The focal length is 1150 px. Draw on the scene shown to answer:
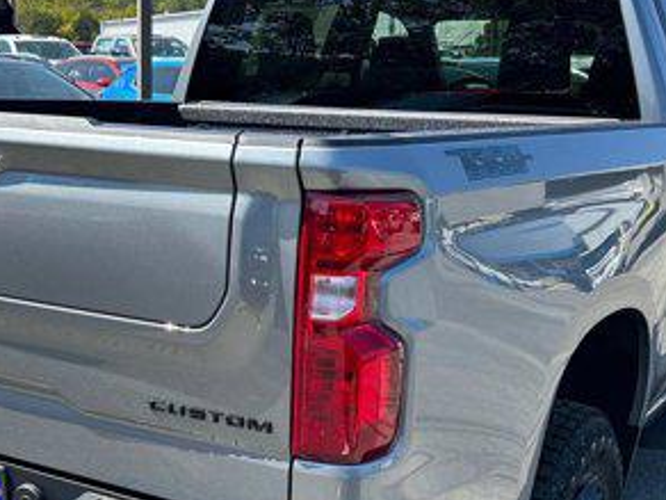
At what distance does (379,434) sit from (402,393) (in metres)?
0.09

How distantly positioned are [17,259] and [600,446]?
1.59 m

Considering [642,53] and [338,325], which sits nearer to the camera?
[338,325]

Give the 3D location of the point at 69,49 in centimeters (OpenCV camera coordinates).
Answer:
(-658, -501, 2857)

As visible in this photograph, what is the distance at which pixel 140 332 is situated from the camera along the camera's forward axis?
2.20 m

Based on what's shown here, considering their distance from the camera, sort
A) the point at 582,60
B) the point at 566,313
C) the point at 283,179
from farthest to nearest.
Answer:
the point at 582,60 → the point at 566,313 → the point at 283,179

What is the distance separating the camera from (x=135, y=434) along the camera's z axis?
2.26 m

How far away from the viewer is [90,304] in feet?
7.39

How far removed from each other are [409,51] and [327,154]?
2.33 metres

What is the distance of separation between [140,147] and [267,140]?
257 mm

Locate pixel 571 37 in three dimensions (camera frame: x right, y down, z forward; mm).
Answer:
(796, -710, 3986)

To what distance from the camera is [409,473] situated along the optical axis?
2.20m

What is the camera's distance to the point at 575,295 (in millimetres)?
2808

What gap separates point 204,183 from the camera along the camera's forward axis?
211cm

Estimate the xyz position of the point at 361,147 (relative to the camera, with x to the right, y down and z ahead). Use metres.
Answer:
(0.05, -0.18, 2.10)

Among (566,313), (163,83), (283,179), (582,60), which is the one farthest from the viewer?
(163,83)

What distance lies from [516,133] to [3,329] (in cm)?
121

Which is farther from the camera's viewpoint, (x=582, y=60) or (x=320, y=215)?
(x=582, y=60)

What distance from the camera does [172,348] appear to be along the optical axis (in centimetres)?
217

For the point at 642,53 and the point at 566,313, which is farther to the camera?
the point at 642,53

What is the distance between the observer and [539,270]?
2.63m

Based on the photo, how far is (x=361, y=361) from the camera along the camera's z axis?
2.09 m

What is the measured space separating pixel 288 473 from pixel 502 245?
70 centimetres
